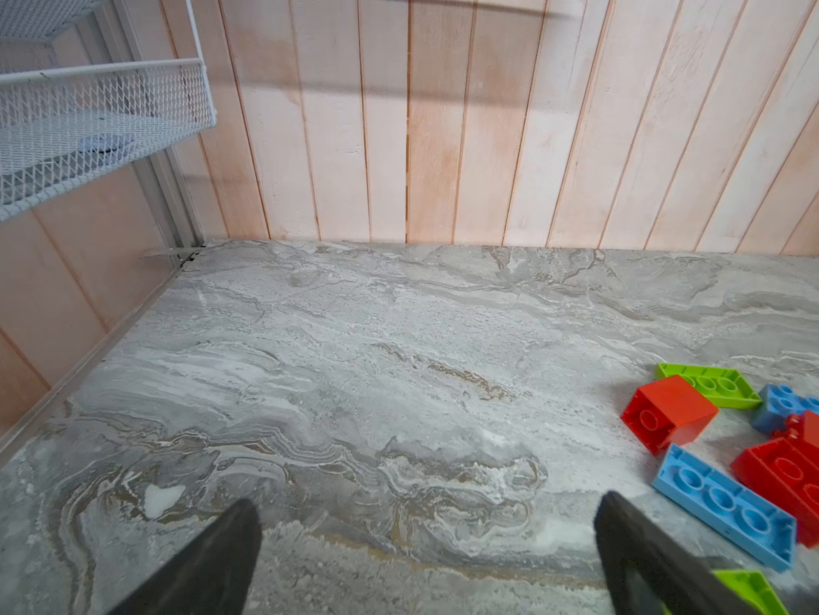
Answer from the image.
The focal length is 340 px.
Prompt: Of the two objects the small red lego at column 670, row 413 and the green brick at column 721, row 383, which is at the greater distance from the gripper's fingertips?
Response: the green brick

Prompt: Does moving the gripper forward 200 millimetres result in the fingertips stopping short of the blue brick at column 728, row 507?
Response: nope

Prompt: Toward which side edge of the image should the blue brick at column 728, row 507 be moved to line up with the gripper?
Response: left

Prompt: Tell me if the blue brick at column 728, row 507 is up or down from the green brick at column 721, row 383 in this photo.
Response: down

